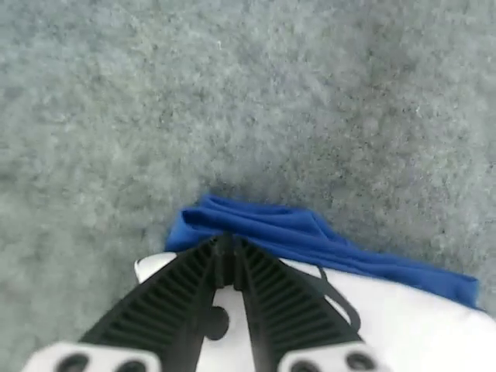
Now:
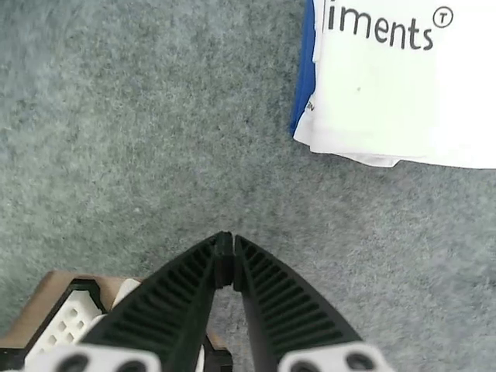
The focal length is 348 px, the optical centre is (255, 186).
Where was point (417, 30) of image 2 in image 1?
out of view
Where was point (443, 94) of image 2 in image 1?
out of view
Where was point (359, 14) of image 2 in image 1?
out of view
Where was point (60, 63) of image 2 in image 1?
out of view
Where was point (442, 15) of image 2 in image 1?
out of view
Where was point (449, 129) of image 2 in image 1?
out of view
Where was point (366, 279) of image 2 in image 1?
out of view
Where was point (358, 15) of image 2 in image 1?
out of view
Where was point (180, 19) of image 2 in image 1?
out of view
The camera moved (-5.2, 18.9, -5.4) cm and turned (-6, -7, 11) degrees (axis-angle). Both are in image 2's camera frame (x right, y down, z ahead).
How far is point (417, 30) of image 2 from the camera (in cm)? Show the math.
In image 1: out of view, so can't triangulate
Depth by eye ≈ 20.6 cm
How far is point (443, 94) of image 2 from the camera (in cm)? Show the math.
In image 1: out of view, so can't triangulate
Depth by eye ≈ 20.8 cm
